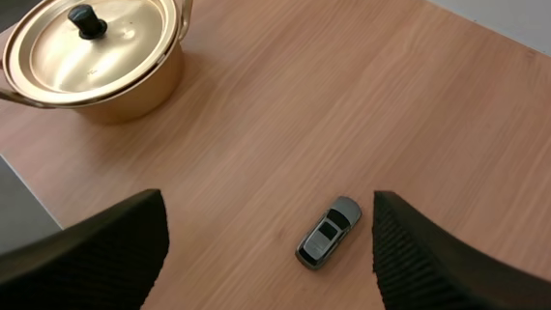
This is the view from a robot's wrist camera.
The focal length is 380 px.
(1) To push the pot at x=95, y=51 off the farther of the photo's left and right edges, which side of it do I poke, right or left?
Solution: left
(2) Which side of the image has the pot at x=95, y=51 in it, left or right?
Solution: left
